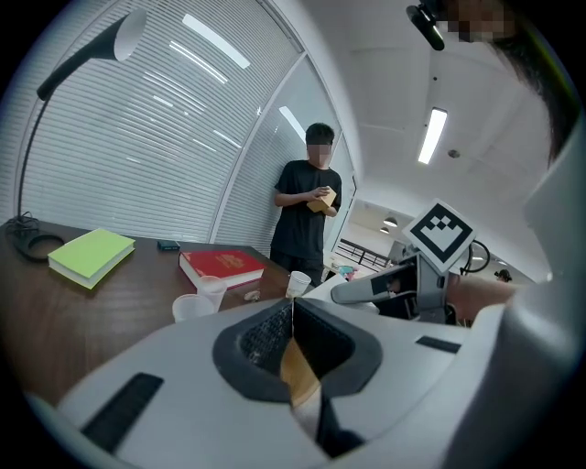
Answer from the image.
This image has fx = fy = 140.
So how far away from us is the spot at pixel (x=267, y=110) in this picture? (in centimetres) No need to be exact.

around 71 centimetres

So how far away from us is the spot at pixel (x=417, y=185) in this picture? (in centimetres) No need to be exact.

around 266 centimetres

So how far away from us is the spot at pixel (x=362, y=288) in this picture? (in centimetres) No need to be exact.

around 15 centimetres

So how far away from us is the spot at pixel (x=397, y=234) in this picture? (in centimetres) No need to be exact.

around 383 centimetres

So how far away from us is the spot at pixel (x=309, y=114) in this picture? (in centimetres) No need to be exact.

around 102 centimetres

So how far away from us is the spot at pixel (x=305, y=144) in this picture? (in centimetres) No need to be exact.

around 113 centimetres

